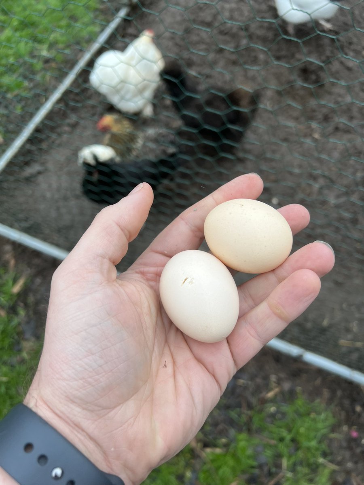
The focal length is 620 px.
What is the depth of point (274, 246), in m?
0.318
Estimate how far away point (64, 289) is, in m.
0.301
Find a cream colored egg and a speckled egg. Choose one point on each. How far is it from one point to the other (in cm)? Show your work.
Cream colored egg: at (199, 296), depth ~ 30.7 cm
Speckled egg: at (248, 235), depth ~ 31.4 cm
Difference across the image ~ 3.9 cm
Depth difference = 31.4 - 30.7 = 0.7 cm
Distance = sqrt(difference across the image**2 + depth difference**2) = sqrt(3.9**2 + 0.7**2) = 4.0 cm
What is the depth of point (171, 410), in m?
0.315
